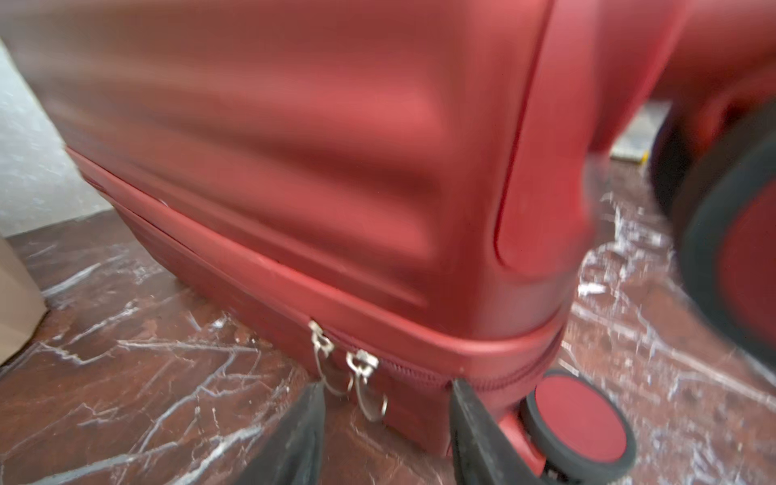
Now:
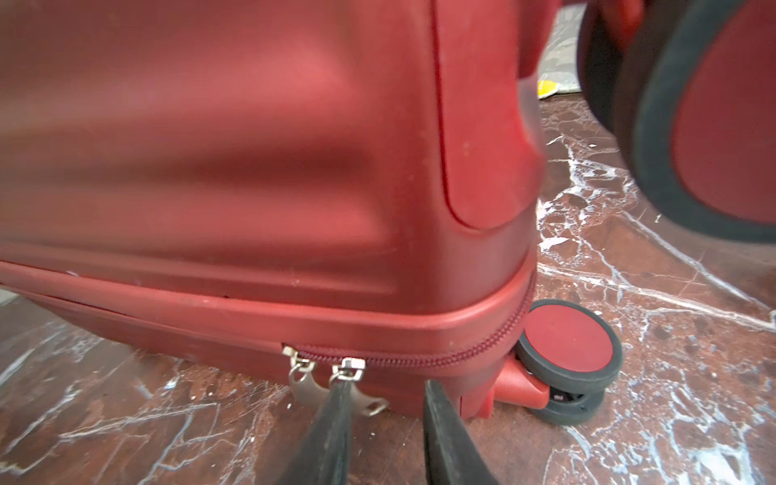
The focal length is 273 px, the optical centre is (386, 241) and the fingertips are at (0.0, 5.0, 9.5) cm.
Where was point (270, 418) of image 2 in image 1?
[306, 375]
